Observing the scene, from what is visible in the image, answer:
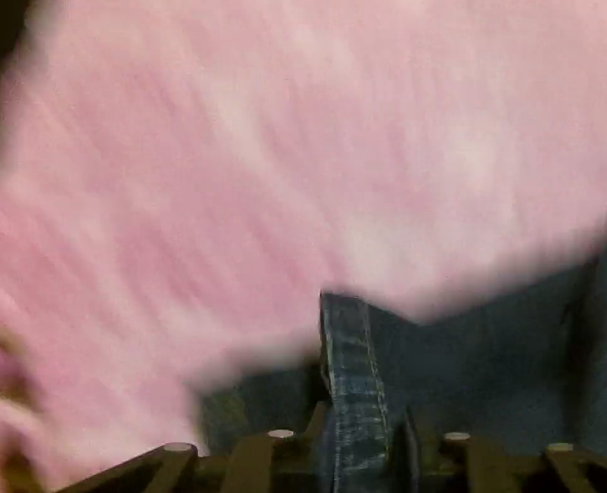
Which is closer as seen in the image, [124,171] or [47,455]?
[47,455]

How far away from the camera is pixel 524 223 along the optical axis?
0.287 m

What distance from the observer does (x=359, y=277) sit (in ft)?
0.819

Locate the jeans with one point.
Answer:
(353, 355)

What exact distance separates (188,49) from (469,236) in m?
0.235

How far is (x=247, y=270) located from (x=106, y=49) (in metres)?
0.214

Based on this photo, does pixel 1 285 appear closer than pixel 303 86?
Yes

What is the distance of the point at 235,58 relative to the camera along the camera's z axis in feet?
1.052

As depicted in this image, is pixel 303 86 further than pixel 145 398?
Yes

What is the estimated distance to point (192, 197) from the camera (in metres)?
0.260

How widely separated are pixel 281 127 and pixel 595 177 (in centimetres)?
24.2

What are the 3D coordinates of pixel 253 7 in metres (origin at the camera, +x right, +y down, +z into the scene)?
(-0.046, -0.196, 0.355)

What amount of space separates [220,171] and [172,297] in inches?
3.17

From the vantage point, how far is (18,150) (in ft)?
0.846

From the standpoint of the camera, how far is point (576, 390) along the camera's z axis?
231mm

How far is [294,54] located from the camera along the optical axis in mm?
332

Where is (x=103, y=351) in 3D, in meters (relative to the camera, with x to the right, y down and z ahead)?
(-0.097, 0.046, 0.210)

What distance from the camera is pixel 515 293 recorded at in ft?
0.840

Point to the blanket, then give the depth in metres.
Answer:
[290, 119], 0.299 metres
